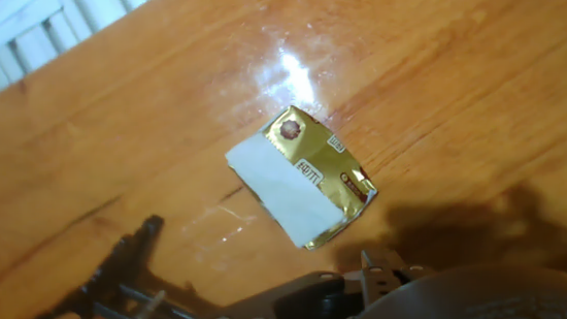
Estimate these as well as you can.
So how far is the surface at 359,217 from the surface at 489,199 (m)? 0.134 m
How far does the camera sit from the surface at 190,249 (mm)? 511 mm
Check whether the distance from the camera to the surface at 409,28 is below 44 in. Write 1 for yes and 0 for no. 1
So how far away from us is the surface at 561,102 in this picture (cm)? 46.4 cm
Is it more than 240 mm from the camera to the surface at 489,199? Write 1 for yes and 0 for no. 1
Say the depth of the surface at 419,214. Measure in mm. 483 mm
